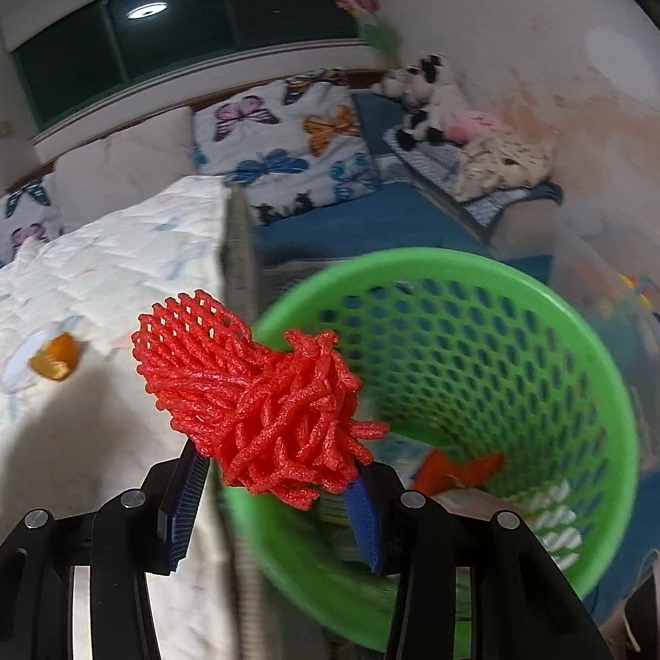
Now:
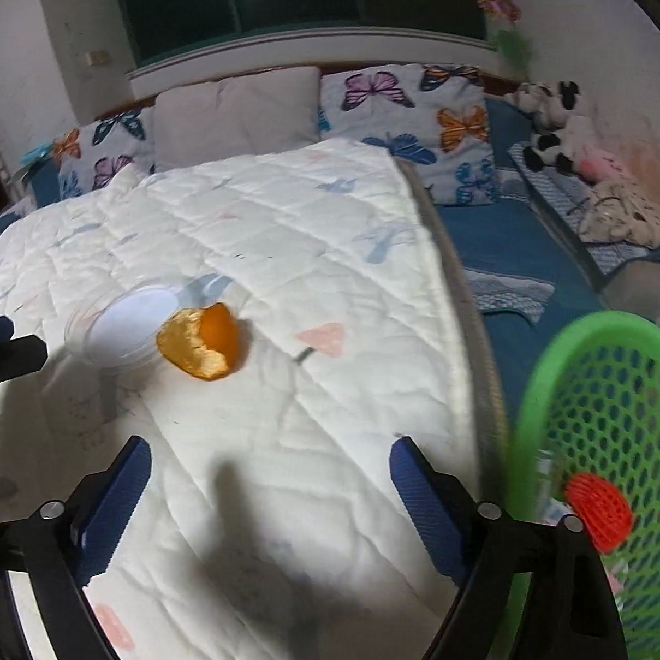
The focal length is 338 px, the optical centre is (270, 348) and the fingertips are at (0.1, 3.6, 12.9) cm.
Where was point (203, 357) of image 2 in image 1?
[55, 367]
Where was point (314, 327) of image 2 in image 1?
[122, 334]
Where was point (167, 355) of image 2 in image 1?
[38, 371]
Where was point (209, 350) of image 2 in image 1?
[58, 362]
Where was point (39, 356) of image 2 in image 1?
out of view
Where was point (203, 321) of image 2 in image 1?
[53, 345]
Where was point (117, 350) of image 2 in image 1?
[17, 379]
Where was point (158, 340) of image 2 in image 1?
[31, 363]
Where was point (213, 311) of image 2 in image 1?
[59, 338]
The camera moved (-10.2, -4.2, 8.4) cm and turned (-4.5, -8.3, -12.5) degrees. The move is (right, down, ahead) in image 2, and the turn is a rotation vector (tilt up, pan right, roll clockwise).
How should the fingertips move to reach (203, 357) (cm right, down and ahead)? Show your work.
Match in image 1: (55, 367)
Lens distortion: too large to triangulate
Depth by eye ≈ 17.0 cm
Right of the camera = (x - centre x) * depth / focal length = (203 - 270) * 17.0 / 338 = -3.4 cm
Down from the camera = (y - centre y) * depth / focal length = (357 - 348) * 17.0 / 338 = 0.5 cm
From the fingertips = (right, down, depth) - fingertips = (-3.4, 0.5, 17.0) - (0.1, 3.6, 12.9) = (-3.5, -3.1, 4.1) cm
Is that point where the fingertips would close? no
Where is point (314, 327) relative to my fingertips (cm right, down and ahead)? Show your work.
Match in image 1: (122, 334)
Lens distortion: too large to triangulate
Depth by eye ≈ 18.9 cm
Right of the camera = (x - centre x) * depth / focal length = (314 - 270) * 18.9 / 338 = 2.5 cm
Down from the camera = (y - centre y) * depth / focal length = (327 - 348) * 18.9 / 338 = -1.2 cm
From the fingertips = (right, down, depth) - fingertips = (2.5, -1.2, 18.9) - (0.1, 3.6, 12.9) = (2.4, -4.8, 6.0) cm
Is that point where the fingertips would close? no
